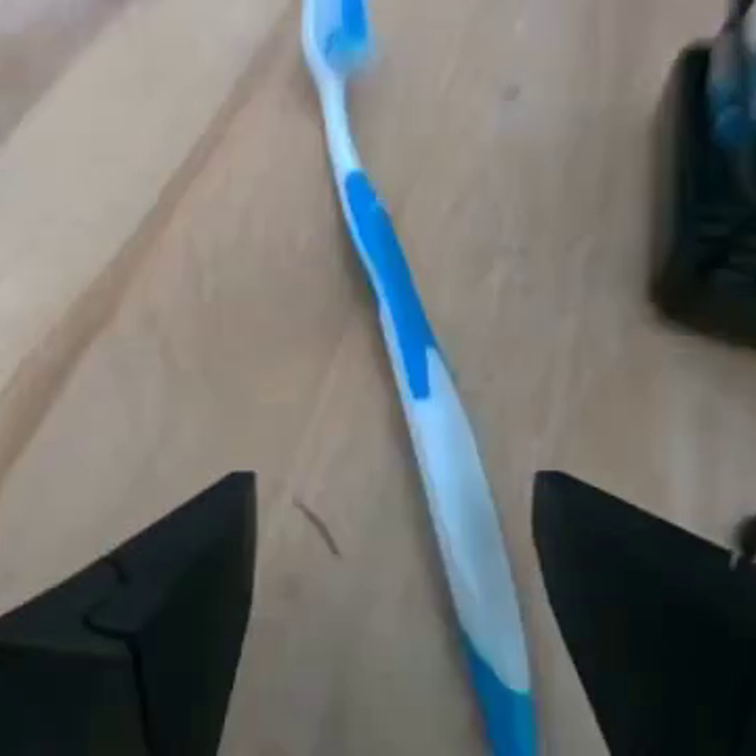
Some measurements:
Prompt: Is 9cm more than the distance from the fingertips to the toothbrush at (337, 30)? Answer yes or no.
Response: no

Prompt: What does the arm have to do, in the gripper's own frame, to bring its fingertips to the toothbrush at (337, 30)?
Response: 0.9cm to the left, then 8.0cm up, then 10.4cm forward

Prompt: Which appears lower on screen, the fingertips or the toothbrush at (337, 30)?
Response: the fingertips

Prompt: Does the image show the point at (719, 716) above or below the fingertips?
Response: below

